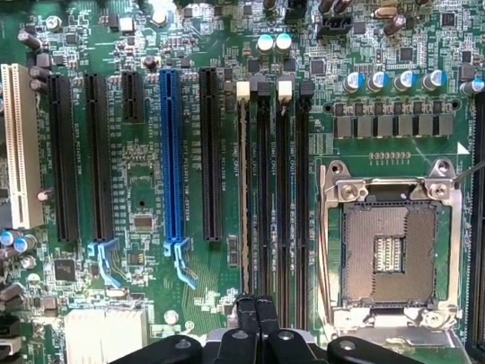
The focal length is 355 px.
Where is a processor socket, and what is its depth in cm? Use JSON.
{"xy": [389, 252], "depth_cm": 19.1}
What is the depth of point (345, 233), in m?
0.19
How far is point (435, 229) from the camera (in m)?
0.19
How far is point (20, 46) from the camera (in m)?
0.19
